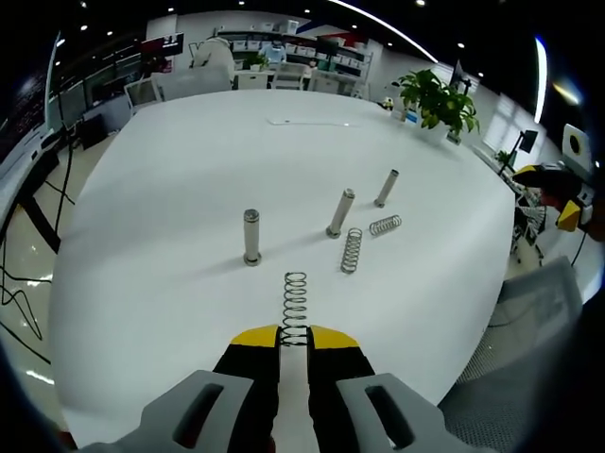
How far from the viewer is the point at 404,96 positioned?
25.50 inches

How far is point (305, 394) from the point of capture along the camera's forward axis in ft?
0.37

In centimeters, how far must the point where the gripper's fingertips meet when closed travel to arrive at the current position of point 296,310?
4.3

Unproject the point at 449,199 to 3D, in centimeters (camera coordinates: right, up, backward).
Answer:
(33.9, 8.0, -34.8)

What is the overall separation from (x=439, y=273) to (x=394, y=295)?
8.8cm

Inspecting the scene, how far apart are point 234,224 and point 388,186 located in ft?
0.66

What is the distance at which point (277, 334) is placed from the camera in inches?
3.62

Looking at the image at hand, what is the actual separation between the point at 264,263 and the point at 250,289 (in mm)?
29

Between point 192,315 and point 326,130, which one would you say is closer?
point 192,315

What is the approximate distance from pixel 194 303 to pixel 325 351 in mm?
123

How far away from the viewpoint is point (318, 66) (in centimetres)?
297.6

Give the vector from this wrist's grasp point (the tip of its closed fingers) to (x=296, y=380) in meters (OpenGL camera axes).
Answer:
(-0.005, -0.050, -0.005)

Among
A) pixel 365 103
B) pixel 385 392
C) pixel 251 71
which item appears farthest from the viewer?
pixel 251 71

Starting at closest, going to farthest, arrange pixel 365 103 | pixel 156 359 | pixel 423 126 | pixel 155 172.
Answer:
pixel 156 359, pixel 155 172, pixel 423 126, pixel 365 103

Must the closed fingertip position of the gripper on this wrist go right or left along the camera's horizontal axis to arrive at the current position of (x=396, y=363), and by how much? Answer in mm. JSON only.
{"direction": "right", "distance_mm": 84}

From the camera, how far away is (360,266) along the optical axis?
19.8cm

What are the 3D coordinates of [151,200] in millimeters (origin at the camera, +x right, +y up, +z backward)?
(-197, 47, -214)

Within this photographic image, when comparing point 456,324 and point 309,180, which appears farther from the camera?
point 309,180

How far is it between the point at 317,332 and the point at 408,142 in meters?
0.71

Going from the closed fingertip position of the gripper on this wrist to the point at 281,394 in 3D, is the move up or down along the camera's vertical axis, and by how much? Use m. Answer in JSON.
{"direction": "down", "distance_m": 0.058}

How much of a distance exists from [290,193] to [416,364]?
246mm

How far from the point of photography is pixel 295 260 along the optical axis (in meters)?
0.19

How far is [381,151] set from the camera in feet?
1.40

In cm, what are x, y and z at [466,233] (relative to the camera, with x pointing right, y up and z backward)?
(31.8, 0.3, -27.8)

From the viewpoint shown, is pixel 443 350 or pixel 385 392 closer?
pixel 385 392

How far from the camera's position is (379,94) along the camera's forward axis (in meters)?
1.22

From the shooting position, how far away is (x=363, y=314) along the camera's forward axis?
164 mm
